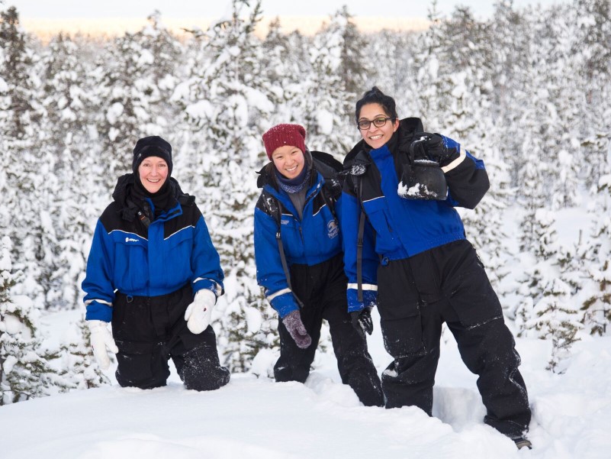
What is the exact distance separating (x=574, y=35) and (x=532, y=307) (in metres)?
37.4

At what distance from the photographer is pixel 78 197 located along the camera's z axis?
22652mm

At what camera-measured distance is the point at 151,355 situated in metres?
4.44

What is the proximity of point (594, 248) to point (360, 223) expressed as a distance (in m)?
10.1

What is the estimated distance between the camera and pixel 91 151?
93.4ft

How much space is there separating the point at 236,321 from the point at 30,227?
16896 millimetres

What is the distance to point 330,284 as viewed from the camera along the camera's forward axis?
179 inches

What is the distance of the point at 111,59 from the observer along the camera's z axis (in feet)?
114

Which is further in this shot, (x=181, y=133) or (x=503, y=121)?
(x=503, y=121)

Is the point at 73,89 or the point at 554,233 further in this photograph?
the point at 73,89

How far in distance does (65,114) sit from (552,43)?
3687 centimetres

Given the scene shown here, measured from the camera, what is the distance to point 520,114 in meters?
37.0

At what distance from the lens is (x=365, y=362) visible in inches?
168

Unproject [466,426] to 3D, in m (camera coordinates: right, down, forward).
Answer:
(1.22, 1.50, 3.65)

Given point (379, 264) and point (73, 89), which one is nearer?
point (379, 264)

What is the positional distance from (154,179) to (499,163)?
14.2 meters

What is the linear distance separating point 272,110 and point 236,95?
894 millimetres

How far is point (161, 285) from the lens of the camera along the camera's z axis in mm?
4294

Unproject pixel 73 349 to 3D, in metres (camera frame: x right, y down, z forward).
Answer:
(-3.25, 1.68, 6.56)

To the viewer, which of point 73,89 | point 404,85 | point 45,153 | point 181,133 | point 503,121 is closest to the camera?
point 181,133

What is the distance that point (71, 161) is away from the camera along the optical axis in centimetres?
2795

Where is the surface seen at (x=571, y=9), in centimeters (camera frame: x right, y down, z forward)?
(2394, -1977, 4335)

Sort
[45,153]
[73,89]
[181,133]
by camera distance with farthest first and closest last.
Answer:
[73,89]
[45,153]
[181,133]
